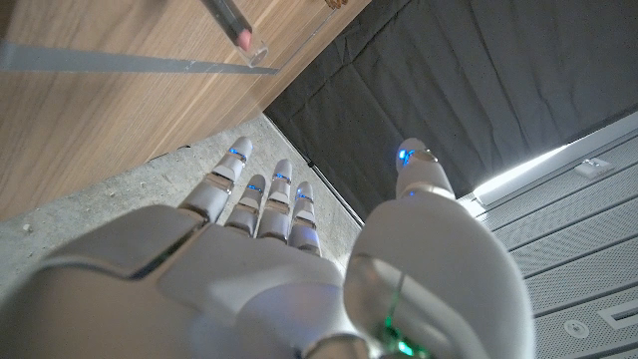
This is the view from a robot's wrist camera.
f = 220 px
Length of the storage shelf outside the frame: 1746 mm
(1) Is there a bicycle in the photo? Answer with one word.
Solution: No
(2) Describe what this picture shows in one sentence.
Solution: A pale robotic hand with small blue lights on its fingers is held beside a wood-grain surface with a lipstick-like item on it, with a dark curtain and slatted grey panels also in view.
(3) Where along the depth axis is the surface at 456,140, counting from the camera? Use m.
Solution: It's 0.924 meters away.
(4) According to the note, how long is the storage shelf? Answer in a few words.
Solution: 1746 mm
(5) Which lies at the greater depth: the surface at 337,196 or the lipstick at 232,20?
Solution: The surface at 337,196 is more distant.
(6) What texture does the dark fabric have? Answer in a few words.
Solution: Creased and wrinkled
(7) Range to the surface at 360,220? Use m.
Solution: 1.191 meters or so.
